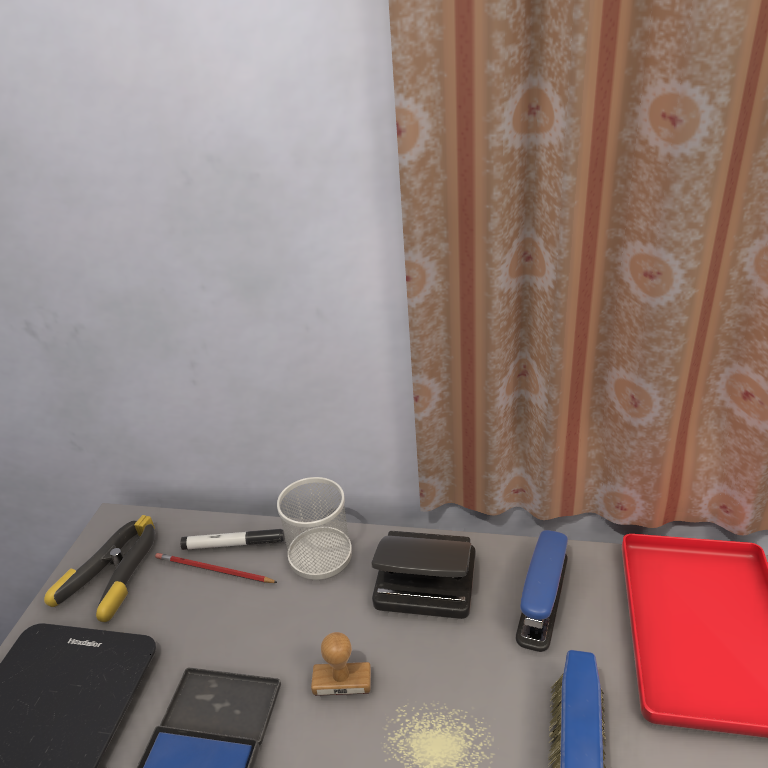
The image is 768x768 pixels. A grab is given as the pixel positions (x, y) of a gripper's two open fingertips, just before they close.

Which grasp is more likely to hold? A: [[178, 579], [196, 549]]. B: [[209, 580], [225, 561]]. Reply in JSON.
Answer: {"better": "B", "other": "blocked"}

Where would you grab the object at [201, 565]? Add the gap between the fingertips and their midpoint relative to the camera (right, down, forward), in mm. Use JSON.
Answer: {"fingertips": [[205, 585], [223, 555]], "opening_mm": 50, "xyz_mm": [-216, 237, 914]}

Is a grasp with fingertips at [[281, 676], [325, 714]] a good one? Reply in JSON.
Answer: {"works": false, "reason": "misses"}

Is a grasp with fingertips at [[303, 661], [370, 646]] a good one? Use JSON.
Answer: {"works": true}

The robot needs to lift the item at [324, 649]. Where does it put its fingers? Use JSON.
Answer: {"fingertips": [[303, 659], [374, 655]]}

